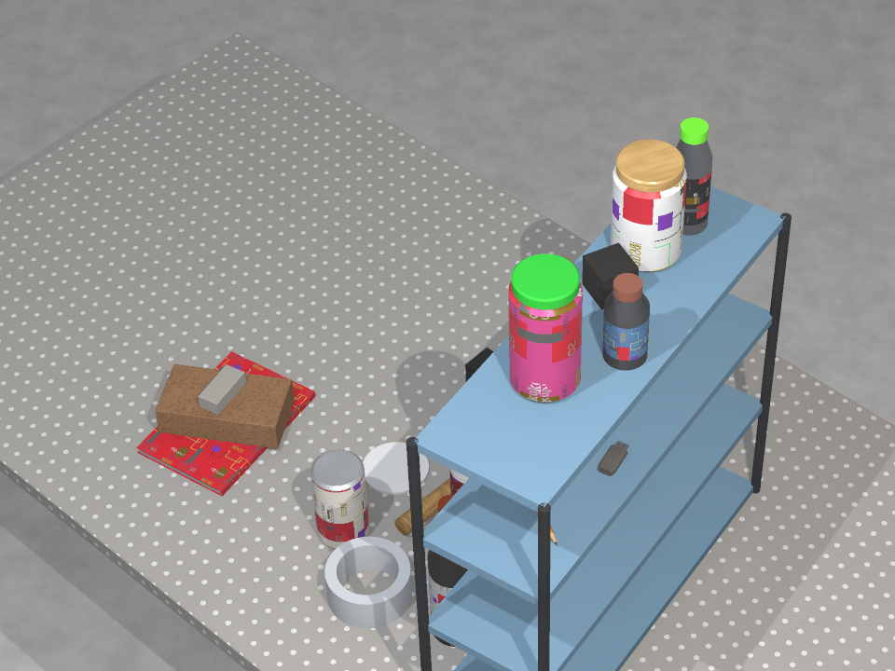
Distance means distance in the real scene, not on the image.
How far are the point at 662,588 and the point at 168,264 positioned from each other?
0.894 meters

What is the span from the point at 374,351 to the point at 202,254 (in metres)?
0.319

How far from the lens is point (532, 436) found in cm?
220.6

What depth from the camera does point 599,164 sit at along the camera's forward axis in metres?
4.362

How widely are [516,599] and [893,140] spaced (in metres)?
2.222

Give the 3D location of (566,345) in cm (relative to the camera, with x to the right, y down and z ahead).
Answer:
(12.0, 1.0, 217.8)

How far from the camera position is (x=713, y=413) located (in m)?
2.633

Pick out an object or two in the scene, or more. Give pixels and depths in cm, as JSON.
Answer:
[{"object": "block", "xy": [222, 389], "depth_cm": 280.8}, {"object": "can", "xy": [339, 497], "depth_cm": 263.6}]

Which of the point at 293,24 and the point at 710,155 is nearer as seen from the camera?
the point at 710,155

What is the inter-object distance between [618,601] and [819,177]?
187.9 centimetres

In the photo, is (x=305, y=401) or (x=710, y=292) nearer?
(x=710, y=292)

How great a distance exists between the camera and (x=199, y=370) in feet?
9.394

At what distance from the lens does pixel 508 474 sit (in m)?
2.171

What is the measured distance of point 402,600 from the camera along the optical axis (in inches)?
103.24

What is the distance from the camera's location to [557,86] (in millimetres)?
4537

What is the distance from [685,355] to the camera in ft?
8.169

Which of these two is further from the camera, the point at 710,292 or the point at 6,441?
the point at 6,441

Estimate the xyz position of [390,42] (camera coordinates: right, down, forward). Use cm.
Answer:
(-12.3, -63.0, 465.7)
